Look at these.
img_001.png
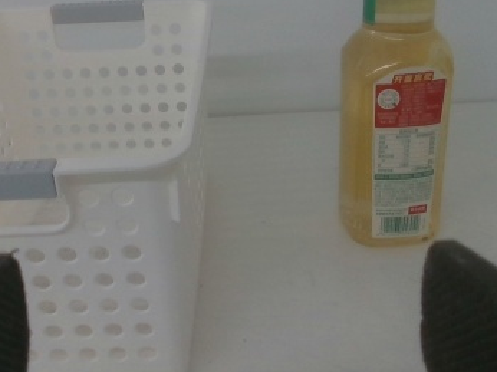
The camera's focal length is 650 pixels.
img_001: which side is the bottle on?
right
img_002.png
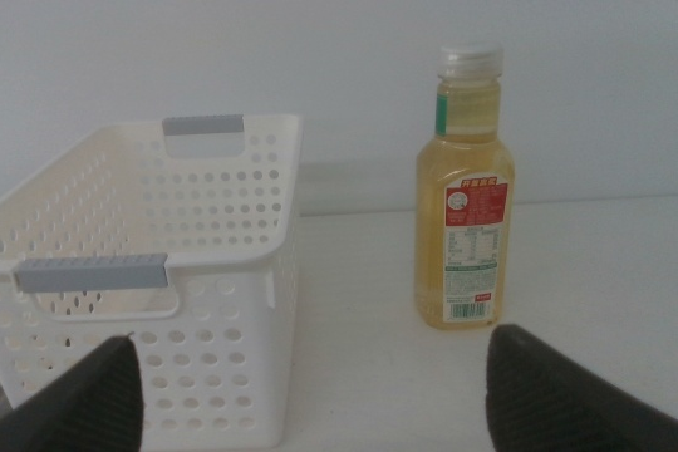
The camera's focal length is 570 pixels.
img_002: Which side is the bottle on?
right
